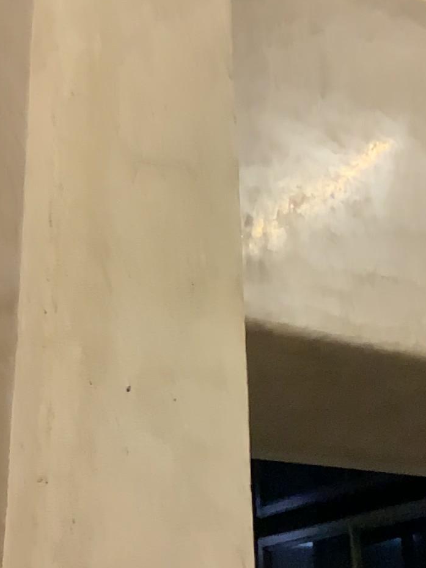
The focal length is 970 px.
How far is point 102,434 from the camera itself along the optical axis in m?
2.15

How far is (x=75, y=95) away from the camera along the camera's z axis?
2.43 meters

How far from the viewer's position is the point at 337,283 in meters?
2.96

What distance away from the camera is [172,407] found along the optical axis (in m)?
2.28

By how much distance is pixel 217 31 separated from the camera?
2790 millimetres

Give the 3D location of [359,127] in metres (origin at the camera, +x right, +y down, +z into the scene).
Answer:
(0.50, -0.53, 3.27)

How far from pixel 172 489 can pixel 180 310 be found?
17.6 inches

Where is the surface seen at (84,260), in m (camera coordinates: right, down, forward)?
(-0.30, -0.05, 2.27)

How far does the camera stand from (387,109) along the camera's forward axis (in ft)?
11.1

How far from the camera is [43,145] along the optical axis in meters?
2.38

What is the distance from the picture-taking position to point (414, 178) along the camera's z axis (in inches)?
131

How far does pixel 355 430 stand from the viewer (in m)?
3.32

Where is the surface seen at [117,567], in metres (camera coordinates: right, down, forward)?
(-0.20, 0.60, 2.06)
